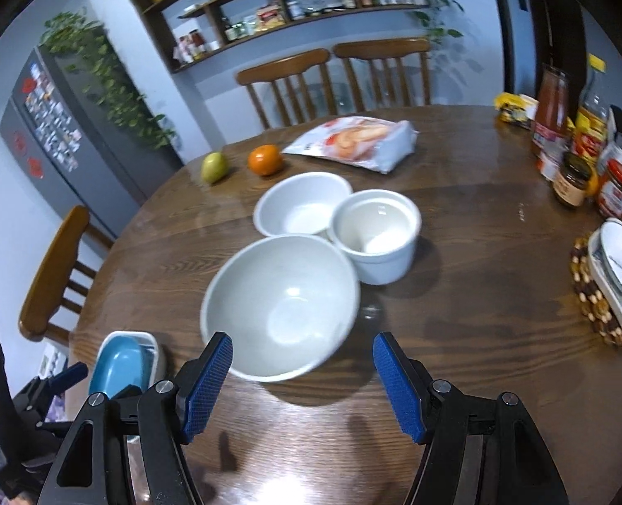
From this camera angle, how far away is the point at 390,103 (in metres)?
1.026

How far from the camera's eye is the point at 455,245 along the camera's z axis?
0.254 m

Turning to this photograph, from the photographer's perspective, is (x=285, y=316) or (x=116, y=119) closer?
(x=285, y=316)

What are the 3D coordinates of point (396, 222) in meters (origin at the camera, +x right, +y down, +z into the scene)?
(0.088, -0.032, 0.253)

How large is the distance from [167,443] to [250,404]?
7.30 inches

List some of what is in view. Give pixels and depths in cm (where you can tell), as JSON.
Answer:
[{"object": "beaded mat", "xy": [588, 294]}, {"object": "blue dish", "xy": [120, 362], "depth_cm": 26.0}]

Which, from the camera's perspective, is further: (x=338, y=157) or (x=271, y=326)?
(x=338, y=157)

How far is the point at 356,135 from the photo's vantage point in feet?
1.164

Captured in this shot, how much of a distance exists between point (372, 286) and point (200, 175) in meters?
0.502

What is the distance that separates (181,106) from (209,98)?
0.647ft

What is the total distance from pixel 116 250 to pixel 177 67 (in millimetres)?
1080

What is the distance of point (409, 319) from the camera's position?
22.1 centimetres

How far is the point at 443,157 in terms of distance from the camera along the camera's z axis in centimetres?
35.9

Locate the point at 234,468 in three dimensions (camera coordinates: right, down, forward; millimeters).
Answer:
(-70, 198, 165)

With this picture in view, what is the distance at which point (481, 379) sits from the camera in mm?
164

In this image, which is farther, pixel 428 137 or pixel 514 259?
pixel 428 137

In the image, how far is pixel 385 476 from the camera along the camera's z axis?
0.450 feet

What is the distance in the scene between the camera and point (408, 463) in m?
0.139
